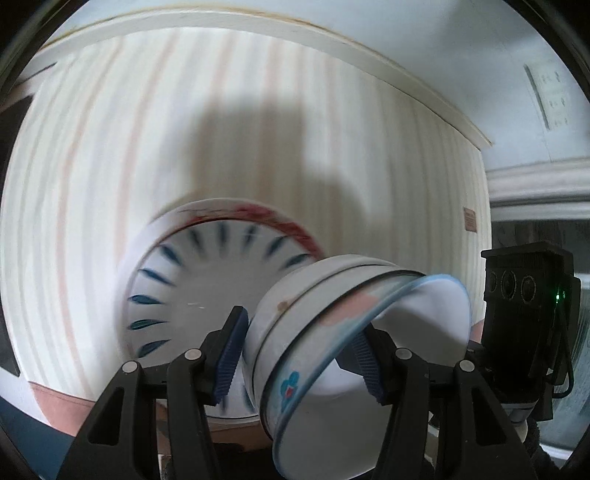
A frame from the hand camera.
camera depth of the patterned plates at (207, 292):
18.0 cm.
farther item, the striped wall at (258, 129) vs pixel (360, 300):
The striped wall at (258, 129).
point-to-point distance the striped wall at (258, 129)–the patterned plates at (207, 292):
16.9 cm.
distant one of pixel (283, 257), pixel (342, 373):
Pixel (283, 257).
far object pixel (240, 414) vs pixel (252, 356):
Pixel (240, 414).
